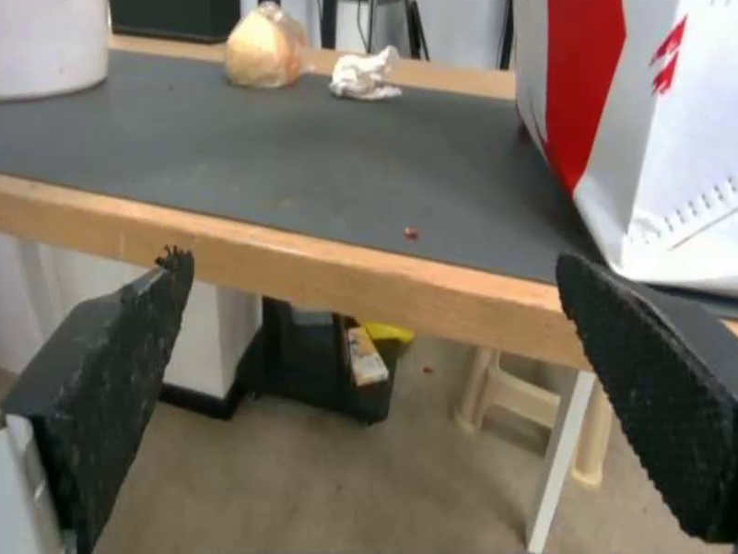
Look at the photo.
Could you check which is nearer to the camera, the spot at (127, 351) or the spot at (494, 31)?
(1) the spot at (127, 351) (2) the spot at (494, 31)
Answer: 1
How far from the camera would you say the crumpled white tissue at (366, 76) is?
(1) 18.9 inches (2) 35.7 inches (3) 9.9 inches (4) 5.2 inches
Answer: 1
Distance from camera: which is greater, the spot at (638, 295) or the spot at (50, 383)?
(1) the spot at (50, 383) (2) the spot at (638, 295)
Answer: 2
